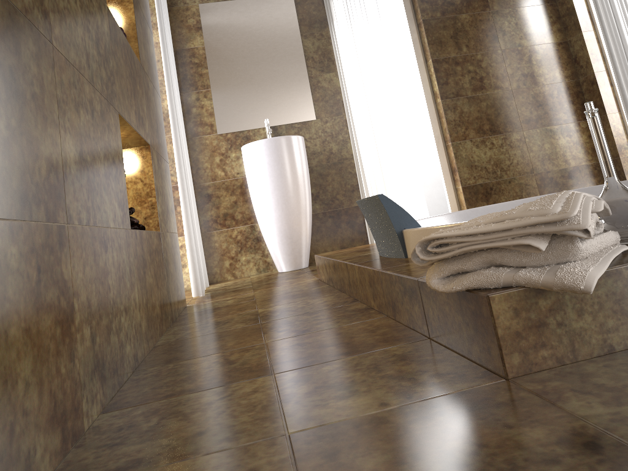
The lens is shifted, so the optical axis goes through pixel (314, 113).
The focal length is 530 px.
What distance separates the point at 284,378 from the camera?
1017 millimetres

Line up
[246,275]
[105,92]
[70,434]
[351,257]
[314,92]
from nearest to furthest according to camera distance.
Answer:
1. [70,434]
2. [105,92]
3. [351,257]
4. [246,275]
5. [314,92]

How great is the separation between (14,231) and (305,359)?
67cm

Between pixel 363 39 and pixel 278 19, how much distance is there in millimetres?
716

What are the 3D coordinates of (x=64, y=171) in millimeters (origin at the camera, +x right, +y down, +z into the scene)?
(-476, 110, 1010)

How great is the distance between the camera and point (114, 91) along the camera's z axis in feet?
5.28

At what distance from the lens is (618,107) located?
4.31 meters

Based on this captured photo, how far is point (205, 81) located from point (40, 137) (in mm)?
3242

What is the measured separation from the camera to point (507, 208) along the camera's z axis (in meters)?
2.77

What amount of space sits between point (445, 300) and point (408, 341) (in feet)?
0.63

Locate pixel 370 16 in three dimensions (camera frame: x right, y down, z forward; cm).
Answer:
(47, -81, 442)

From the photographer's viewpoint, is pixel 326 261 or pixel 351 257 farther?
pixel 326 261

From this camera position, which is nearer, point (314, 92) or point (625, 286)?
point (625, 286)

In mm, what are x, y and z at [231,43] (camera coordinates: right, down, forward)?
(-654, -558, 4202)

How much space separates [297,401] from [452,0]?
13.6ft

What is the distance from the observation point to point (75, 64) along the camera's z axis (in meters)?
1.20

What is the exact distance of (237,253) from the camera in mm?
3852

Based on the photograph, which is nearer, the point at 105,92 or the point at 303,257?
the point at 105,92

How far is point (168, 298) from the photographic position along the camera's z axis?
6.78ft

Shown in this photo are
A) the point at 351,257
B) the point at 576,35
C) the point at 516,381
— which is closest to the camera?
the point at 516,381

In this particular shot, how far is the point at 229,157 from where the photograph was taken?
4002mm

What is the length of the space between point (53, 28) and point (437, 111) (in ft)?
12.2

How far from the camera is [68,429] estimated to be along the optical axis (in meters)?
0.84
